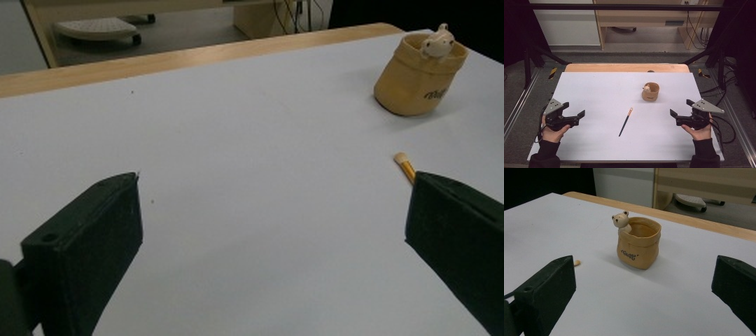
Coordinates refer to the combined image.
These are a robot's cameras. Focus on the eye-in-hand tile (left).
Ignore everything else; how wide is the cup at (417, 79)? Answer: 7.3cm
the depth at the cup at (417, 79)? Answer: 34.6cm
